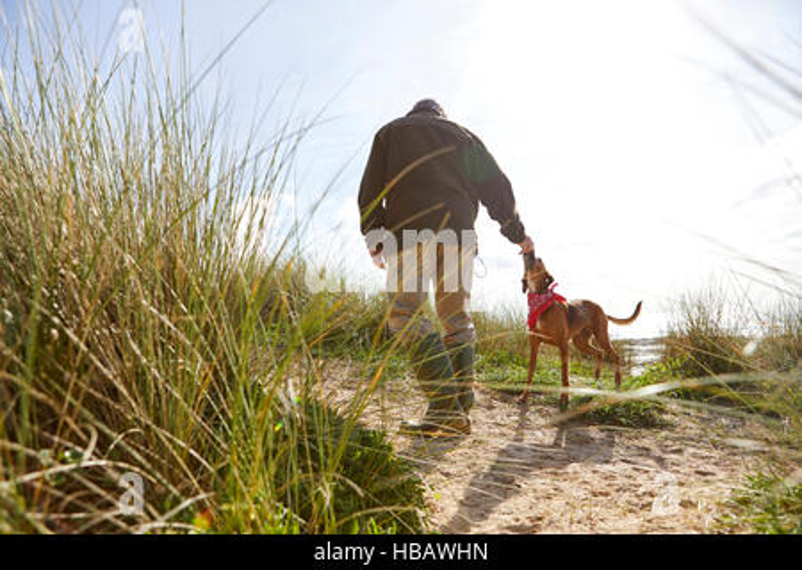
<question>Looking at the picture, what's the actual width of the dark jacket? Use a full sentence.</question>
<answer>From the image, the width of the dark jacket is estimated at 0.66 metres.</answer>
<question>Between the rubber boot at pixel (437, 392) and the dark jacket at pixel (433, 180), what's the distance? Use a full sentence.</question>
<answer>The vector from the rubber boot at pixel (437, 392) to the dark jacket at pixel (433, 180) has a length of 1.03 metres.</answer>
